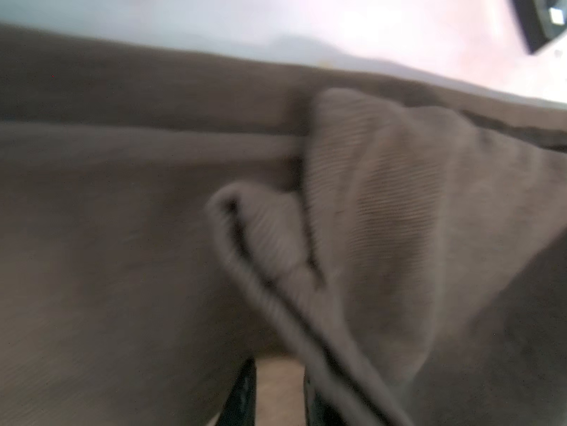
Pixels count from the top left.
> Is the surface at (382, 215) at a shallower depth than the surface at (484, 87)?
yes
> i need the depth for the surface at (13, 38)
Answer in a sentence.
The surface at (13, 38) sits about 5.9 centimetres away.
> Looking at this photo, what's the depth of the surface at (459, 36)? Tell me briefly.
Somewhere near 9.8 centimetres.
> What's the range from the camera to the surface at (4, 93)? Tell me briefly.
Somewhere near 6.0 centimetres.
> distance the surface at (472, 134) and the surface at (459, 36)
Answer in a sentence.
That's roughly 3.5 centimetres.
